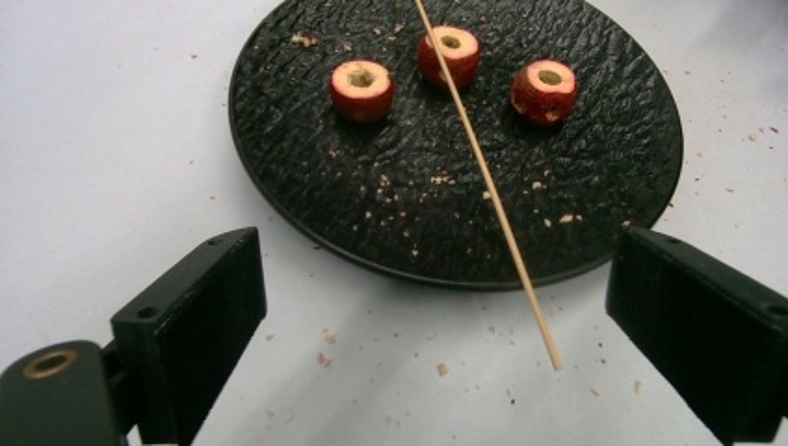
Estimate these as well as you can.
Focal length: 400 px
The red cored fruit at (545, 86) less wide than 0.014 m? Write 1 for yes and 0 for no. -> 0
